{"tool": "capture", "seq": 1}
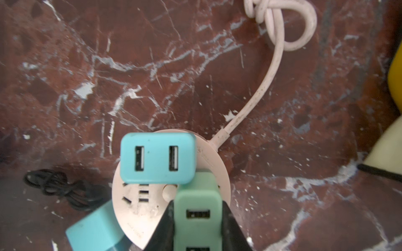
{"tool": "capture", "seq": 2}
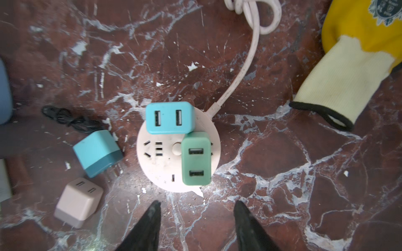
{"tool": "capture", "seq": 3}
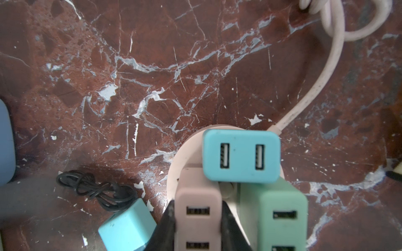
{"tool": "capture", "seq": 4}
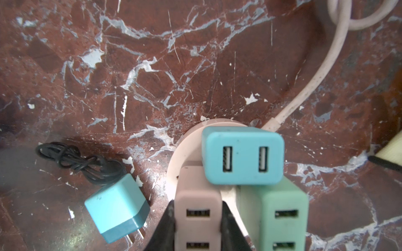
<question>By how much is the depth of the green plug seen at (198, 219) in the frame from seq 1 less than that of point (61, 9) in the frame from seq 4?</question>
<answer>5.6 cm</answer>
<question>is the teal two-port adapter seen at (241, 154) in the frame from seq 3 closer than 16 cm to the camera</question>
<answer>Yes</answer>
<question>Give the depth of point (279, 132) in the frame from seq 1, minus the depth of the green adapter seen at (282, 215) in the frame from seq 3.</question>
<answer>7.2 cm</answer>
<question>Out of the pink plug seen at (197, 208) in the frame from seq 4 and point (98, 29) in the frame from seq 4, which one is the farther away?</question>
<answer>Point (98, 29) in the frame from seq 4</answer>
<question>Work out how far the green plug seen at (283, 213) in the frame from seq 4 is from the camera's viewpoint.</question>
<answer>8.1 cm</answer>
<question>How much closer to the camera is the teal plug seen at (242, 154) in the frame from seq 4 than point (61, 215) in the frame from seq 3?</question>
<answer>7.7 cm</answer>
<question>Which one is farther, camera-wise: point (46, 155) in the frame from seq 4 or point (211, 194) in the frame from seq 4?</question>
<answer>Point (46, 155) in the frame from seq 4</answer>
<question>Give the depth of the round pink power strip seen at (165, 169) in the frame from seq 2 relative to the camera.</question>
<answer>17.1 cm</answer>
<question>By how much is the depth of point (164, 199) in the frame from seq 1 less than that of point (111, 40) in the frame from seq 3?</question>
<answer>3.1 cm</answer>
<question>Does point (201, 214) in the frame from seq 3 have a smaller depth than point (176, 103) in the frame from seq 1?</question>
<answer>Yes</answer>
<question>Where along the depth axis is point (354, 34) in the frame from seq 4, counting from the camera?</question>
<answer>13.4 cm</answer>
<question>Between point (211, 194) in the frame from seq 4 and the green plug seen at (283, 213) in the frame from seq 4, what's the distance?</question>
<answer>4.2 cm</answer>
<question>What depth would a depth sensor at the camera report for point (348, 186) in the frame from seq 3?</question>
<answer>14.4 cm</answer>
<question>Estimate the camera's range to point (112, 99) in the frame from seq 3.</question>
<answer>15.2 cm</answer>
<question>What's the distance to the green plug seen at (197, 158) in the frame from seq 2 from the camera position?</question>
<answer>12.2 cm</answer>
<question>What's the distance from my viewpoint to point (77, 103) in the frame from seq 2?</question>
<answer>20.1 cm</answer>
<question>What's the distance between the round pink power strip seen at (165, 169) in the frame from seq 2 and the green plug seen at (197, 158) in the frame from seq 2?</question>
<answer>6.6 cm</answer>
